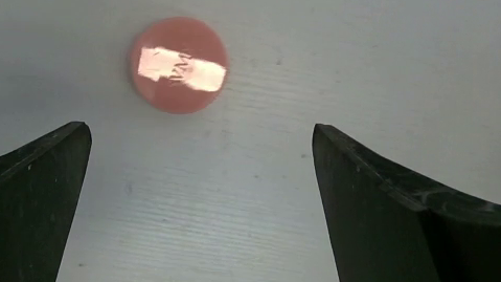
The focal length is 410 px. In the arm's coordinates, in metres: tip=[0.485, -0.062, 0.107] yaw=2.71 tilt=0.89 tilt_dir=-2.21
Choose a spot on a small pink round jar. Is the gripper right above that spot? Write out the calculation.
Small pink round jar: pixel (178, 65)
Where the gripper would land: (170, 115)
Offset right in the picture ≈ 0.004 m
Offset up in the picture ≈ 0.027 m
Picture right, in the arm's axes = (cos(yaw), sin(yaw)) = (cos(2.71), sin(2.71)) = (-0.908, 0.418)
Picture up, in the arm's axes = (-sin(yaw), cos(yaw)) = (-0.418, -0.908)
Move = offset right * picture right + offset up * picture up = 0.004 * (-0.908, 0.418) + 0.027 * (-0.418, -0.908) = (-0.015, -0.023) m
New position = tip + move = (0.485, -0.062) + (-0.015, -0.023) = (0.470, -0.085) m
Distance to move = sqrt((-0.015)^2 + (-0.023)^2) = 0.027 m
Lined up (within 0.02 m)? 0.027 >= 0.02, so no
